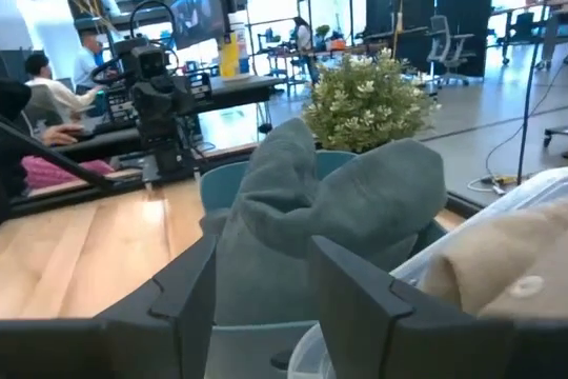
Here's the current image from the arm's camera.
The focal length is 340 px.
Q: Do I correct left or right to get aligned with the grey-green hat?
A: right
Q: The grey-green hat is how far from the camera, in cm? Digits only.
A: 23.9
